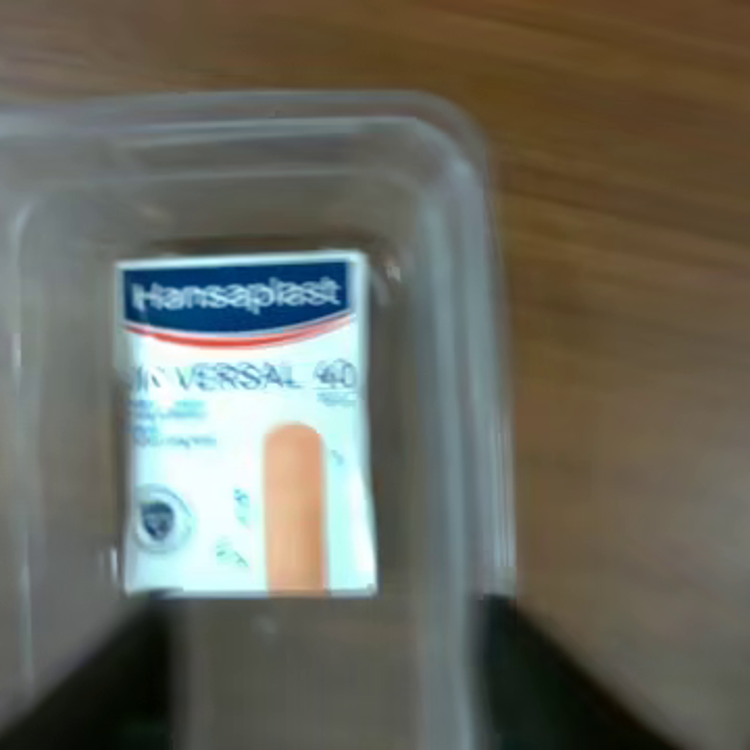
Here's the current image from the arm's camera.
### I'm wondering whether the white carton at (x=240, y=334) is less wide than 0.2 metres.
Yes

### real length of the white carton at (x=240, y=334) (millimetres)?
104 millimetres

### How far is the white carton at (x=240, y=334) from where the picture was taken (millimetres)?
209 millimetres

